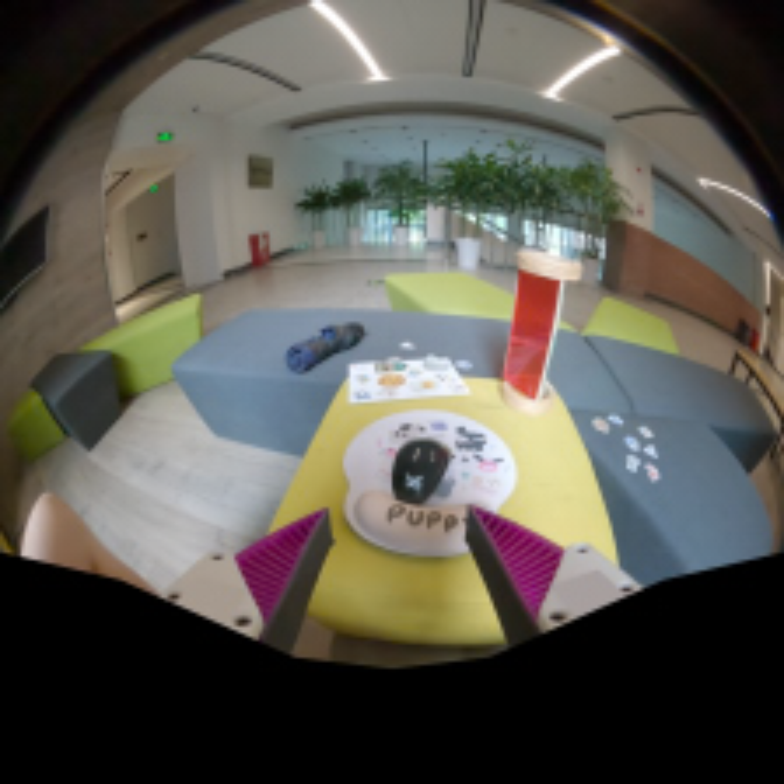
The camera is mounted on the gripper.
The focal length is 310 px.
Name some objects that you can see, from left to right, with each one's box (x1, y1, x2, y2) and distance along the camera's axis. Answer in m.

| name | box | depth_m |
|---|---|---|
| lime green ottoman | [80, 294, 203, 399] | 1.206 |
| framed picture | [248, 158, 273, 189] | 4.156 |
| red fire extinguisher box | [248, 231, 270, 266] | 4.569 |
| green potted plant | [294, 182, 332, 248] | 5.479 |
| green potted plant | [332, 178, 371, 245] | 5.350 |
| green potted plant | [374, 161, 427, 245] | 5.215 |
| lime green ottoman | [385, 273, 514, 322] | 1.271 |
| black computer mouse | [392, 438, 452, 504] | 0.338 |
| green potted plant | [430, 147, 500, 270] | 3.187 |
| red cylindrical tower | [504, 248, 581, 413] | 0.386 |
| green potted plant | [567, 161, 630, 280] | 2.789 |
| lime green ottoman | [581, 298, 679, 354] | 1.108 |

